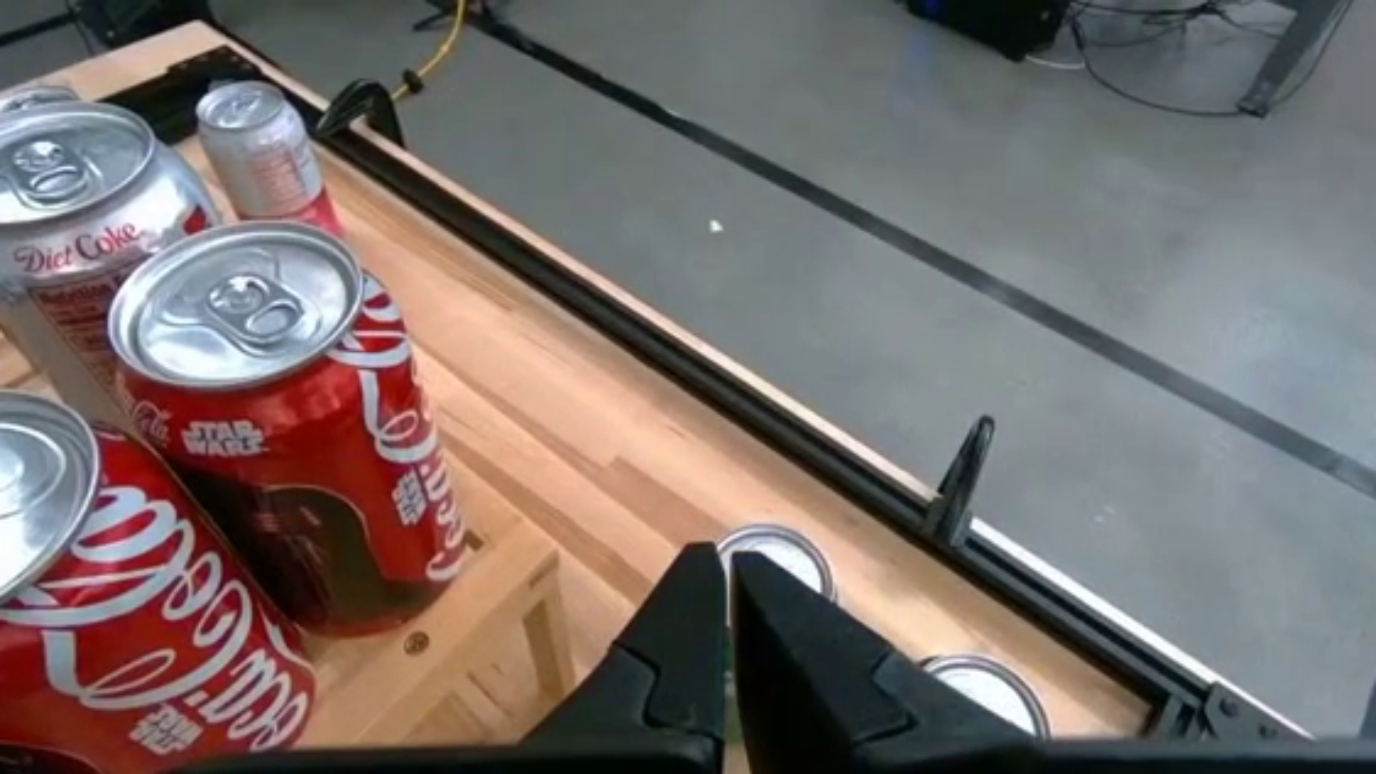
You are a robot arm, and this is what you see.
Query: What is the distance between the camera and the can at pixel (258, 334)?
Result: 17 centimeters
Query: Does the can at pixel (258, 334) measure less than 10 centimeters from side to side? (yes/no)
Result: Yes
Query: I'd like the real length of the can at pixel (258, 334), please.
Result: 12 centimeters
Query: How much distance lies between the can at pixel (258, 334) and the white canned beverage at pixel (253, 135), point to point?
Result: 43 centimeters
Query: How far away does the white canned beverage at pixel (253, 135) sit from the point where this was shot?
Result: 51 centimeters
